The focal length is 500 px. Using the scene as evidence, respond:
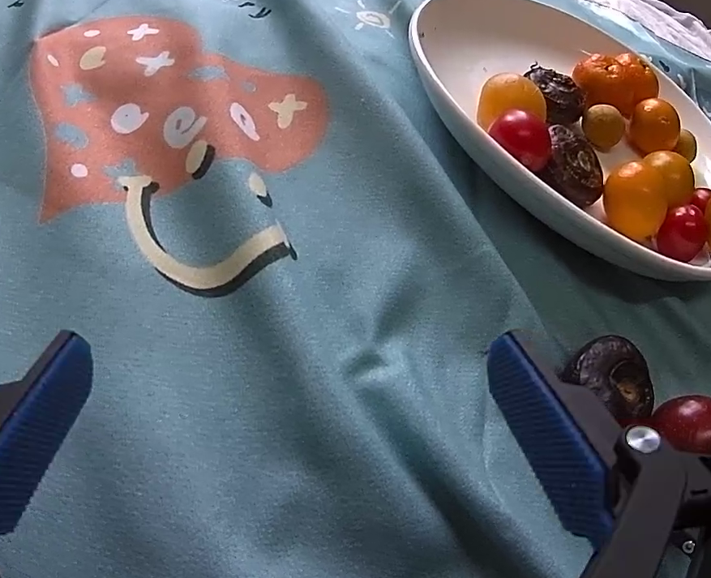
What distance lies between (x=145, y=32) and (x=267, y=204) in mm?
130

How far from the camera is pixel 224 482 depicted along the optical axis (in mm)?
134

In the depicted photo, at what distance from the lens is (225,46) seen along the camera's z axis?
0.753ft

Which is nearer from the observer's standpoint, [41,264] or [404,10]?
[41,264]

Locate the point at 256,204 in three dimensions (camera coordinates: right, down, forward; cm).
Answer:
(-3.7, -3.1, 18.0)

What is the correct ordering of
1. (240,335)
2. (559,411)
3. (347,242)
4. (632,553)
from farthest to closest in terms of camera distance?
(347,242), (240,335), (559,411), (632,553)

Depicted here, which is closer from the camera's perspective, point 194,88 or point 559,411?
point 559,411

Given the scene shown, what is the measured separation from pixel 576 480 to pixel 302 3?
26.1 centimetres

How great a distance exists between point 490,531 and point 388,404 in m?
0.06

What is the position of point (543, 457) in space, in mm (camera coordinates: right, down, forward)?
(39, 36, 93)

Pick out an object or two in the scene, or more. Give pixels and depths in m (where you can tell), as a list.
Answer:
- blue patterned cloth (208, 83): 0.207 m
- dark fruit (610, 376): 0.168 m
- plum (690, 424)

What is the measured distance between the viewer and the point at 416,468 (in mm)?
151

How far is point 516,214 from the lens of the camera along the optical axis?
0.740 feet

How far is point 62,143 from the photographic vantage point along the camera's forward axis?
16.9 cm

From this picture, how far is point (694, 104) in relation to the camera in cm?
30.6

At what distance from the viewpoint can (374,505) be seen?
0.14 metres

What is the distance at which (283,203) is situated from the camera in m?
0.19

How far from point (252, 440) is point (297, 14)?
0.723ft
